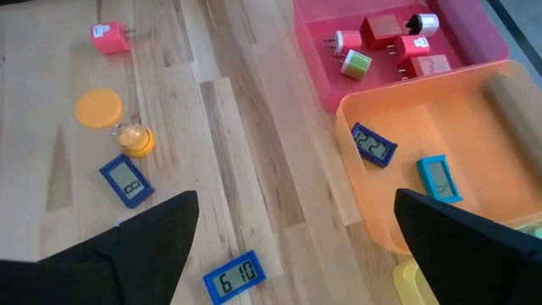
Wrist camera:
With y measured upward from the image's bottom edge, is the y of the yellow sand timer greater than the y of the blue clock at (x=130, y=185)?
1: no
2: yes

2: yes

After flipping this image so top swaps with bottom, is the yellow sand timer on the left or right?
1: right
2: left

2: left

